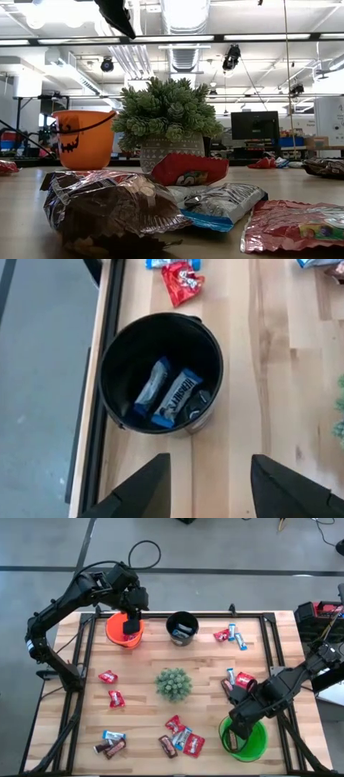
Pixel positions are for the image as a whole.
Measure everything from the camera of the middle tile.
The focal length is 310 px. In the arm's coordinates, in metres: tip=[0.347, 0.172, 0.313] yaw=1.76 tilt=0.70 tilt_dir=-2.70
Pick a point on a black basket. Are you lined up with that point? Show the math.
Black basket: pixel (160, 372)
Where the gripper would land, going straight down: (243, 504)
Gap right in the image ~ -0.107 m
Gap up in the image ~ 0.181 m
Image right, in the arm's axes = (cos(yaw), sin(yaw)) = (cos(1.76), sin(1.76)) = (-0.188, 0.982)
Image up, in the arm's axes = (-sin(yaw), cos(yaw)) = (-0.982, -0.188)
Move = gap right * image right + gap up * image up = -0.107 * (-0.188, 0.982) + 0.181 * (-0.982, -0.188) = (-0.158, -0.139) m
Goal = tip + move = (0.347, 0.172) + (-0.158, -0.139) = (0.189, 0.033) m
Distance to move = sqrt((-0.158)**2 + (-0.139)**2) = 0.210 m
Lined up (within 0.02 m)? 0.210 >= 0.02, so no
